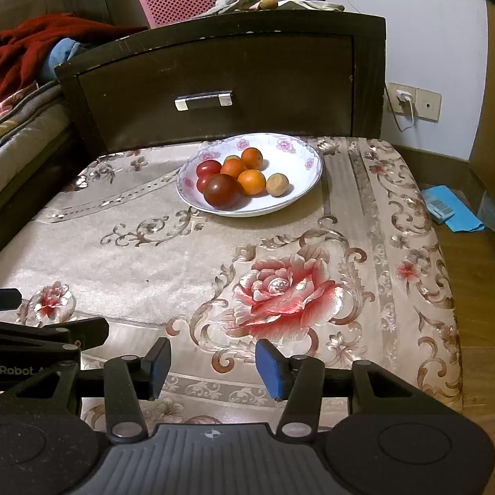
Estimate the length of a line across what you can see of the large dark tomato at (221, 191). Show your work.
True size ≈ 3.9 cm
Edge pixels: (208, 182), (237, 201)
Size in pixels = √((237 − 208)² + (201 − 182)²) = 35 px
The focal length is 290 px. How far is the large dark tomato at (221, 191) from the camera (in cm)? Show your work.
Depth = focal length × true size / size in pixels = 290 × 3.9 / 35 = 32.3 cm
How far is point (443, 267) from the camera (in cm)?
22.2
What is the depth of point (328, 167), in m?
0.353
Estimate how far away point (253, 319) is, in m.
0.245
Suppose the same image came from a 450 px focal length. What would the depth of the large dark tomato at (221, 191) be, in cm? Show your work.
Depth = focal length × true size / size in pixels = 450 × 3.9 / 35 = 50.1 cm
